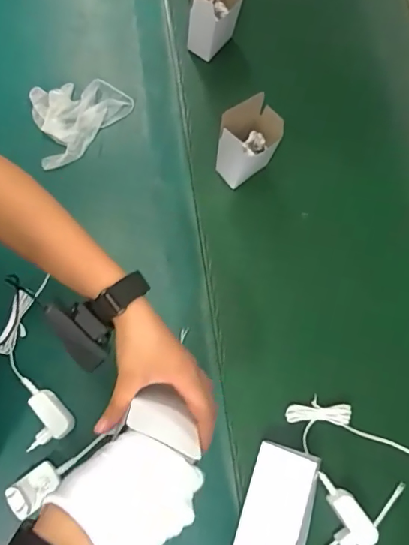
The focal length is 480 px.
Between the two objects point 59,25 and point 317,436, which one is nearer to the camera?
point 317,436

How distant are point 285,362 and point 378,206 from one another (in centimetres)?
28.7

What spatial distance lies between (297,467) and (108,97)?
0.57 metres

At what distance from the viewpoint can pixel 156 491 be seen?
34.3cm

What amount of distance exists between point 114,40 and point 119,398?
604 millimetres

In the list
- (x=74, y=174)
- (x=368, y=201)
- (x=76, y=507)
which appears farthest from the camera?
(x=368, y=201)

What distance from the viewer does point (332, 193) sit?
804 mm

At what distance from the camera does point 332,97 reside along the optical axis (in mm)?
1016

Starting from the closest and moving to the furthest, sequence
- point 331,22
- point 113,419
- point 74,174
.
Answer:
point 113,419, point 74,174, point 331,22

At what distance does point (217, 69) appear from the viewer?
776 mm

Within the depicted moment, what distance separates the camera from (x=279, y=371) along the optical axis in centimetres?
78.2

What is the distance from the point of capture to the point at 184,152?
2.326 ft

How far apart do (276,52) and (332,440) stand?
29.58 inches

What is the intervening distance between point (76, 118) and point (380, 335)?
0.57 m

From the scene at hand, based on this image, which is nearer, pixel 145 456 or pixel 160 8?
pixel 145 456

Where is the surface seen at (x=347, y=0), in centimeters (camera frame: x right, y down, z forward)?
(24.9, -47.9, 85.7)

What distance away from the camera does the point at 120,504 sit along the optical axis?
324mm

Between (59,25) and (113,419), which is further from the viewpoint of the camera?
(59,25)

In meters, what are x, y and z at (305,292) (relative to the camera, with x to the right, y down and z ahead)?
(0.161, 0.031, 0.810)

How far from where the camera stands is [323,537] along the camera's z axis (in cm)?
60.1

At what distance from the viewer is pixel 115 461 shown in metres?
0.34

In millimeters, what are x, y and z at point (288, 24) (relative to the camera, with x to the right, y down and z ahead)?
(160, -481, 935)

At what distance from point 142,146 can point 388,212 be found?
15.64 inches
